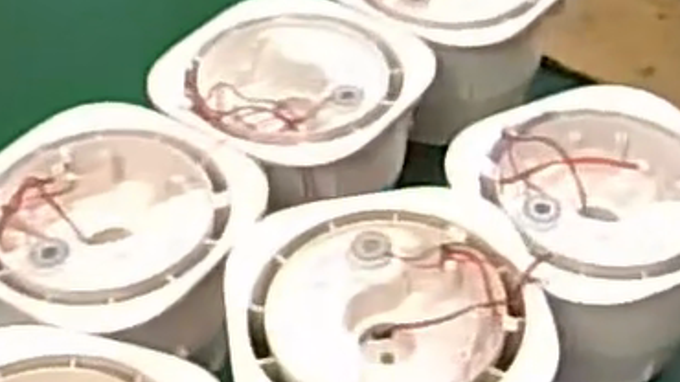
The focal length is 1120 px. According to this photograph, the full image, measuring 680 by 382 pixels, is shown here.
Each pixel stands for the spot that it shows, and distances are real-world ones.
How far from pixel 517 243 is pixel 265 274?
0.118 metres

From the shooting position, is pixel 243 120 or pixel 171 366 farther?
pixel 243 120

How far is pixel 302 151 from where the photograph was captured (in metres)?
0.592

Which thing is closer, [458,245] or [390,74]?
[458,245]

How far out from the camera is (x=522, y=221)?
545mm

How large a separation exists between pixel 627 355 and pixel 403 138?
183mm

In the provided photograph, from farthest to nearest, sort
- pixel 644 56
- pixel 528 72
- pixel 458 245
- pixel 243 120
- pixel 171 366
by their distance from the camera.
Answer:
pixel 644 56
pixel 528 72
pixel 243 120
pixel 458 245
pixel 171 366

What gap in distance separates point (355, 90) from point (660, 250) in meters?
0.186

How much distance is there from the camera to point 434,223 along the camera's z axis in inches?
21.16

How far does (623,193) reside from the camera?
59.1cm

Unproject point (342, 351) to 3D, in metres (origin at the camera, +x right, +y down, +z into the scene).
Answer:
(0.001, 0.070, 0.491)

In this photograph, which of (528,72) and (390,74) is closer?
(390,74)

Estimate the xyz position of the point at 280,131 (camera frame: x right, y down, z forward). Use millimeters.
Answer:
(-32, -32, 599)

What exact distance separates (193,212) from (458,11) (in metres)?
0.227

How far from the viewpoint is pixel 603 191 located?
1.955ft

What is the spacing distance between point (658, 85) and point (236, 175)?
0.346 metres

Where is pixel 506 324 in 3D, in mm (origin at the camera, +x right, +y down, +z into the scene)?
(72, 58, 488)

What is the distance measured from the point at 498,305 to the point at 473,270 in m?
0.031

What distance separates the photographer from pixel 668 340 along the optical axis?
562 mm

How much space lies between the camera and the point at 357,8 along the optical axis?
683 millimetres

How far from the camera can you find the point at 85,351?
1.592 ft

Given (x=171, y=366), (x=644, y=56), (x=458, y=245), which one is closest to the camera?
(x=171, y=366)

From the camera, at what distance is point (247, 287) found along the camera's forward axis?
0.509m
